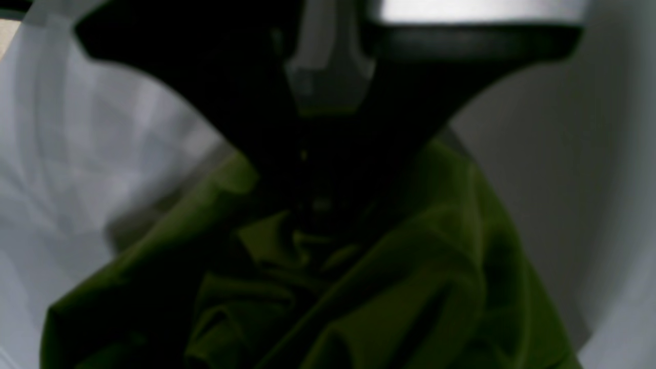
| point (x=36, y=61) camera range | 10.7 cm. |
| d(point (x=620, y=299), point (x=596, y=191)) | 4.8 cm. |
| point (x=630, y=52) depth from viewpoint | 9.3 cm. |
| point (x=620, y=299) z distance from camera | 10.6 cm. |
| point (x=142, y=150) camera range | 10.9 cm. |
| Euclidean distance point (x=142, y=150) to point (x=630, y=52) | 18.9 cm. |
